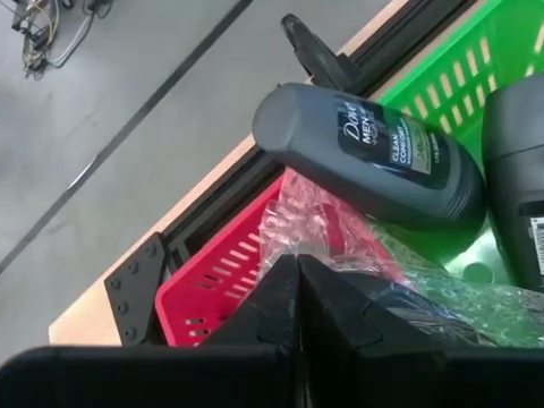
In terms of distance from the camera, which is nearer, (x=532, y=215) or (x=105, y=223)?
(x=532, y=215)

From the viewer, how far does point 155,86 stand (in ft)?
6.10

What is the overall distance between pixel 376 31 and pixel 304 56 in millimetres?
46

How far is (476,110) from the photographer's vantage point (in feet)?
0.60

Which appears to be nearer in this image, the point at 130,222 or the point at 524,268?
the point at 524,268

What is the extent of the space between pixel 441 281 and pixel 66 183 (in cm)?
225.9

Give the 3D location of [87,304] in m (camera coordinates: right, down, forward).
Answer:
(-0.154, 0.084, 0.302)

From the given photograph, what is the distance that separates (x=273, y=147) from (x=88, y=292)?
0.26m

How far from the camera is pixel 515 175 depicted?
142 millimetres

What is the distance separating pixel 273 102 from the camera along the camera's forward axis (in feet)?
0.41

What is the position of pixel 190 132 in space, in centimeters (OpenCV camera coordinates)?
(-36.1, -31.9, 162.9)

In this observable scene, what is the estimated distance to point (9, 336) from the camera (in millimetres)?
1903

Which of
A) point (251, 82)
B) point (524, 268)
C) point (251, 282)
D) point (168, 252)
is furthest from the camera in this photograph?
point (251, 82)

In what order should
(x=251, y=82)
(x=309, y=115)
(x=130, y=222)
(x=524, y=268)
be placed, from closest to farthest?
1. (x=309, y=115)
2. (x=524, y=268)
3. (x=251, y=82)
4. (x=130, y=222)

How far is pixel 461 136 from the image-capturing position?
0.621 feet

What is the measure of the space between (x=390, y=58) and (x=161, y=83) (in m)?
1.82

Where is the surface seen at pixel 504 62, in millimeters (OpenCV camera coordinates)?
(105, -64, 166)

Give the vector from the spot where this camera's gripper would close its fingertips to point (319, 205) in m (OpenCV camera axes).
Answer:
(0.011, -0.019, 0.048)

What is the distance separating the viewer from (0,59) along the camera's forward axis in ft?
10.23

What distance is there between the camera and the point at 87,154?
200.7 centimetres

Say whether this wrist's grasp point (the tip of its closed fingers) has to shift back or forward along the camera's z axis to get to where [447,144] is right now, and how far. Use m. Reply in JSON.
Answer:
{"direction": "forward", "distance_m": 0.034}

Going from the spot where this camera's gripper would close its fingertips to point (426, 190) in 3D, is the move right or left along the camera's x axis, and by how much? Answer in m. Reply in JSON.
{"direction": "right", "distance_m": 0.048}

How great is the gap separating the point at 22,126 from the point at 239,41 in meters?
1.86

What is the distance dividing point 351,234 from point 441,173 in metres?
0.04

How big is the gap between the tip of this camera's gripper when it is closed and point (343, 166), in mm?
38

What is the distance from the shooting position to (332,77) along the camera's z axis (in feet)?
0.68
